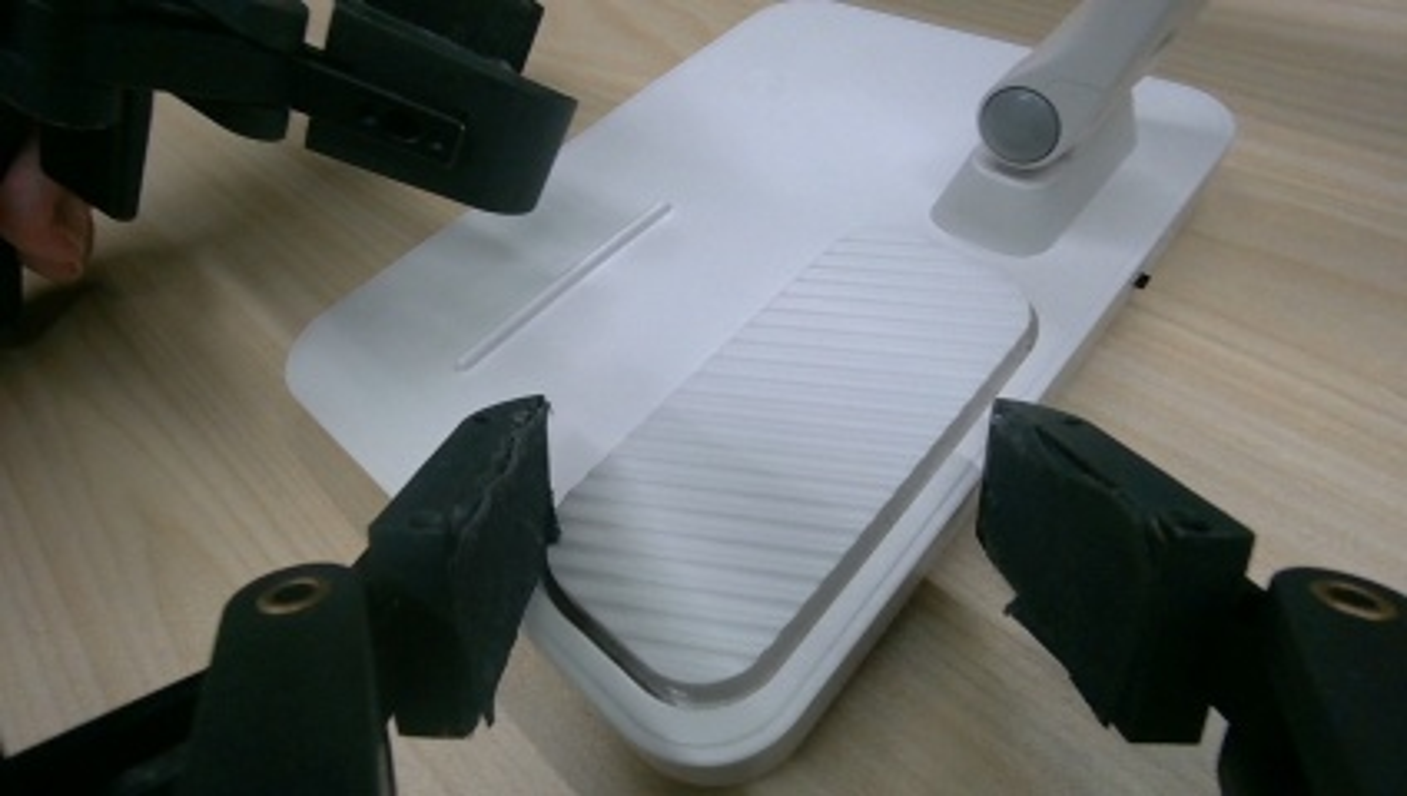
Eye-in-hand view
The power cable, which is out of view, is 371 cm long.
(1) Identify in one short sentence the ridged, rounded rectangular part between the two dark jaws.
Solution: It is a raised white pad on a flat white base.
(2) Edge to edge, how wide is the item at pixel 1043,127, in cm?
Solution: Looks like 1.2cm.
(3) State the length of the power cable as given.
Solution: 371 cm
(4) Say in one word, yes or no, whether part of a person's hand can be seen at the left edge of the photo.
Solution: Yes
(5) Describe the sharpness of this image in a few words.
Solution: Slightly soft and blurry
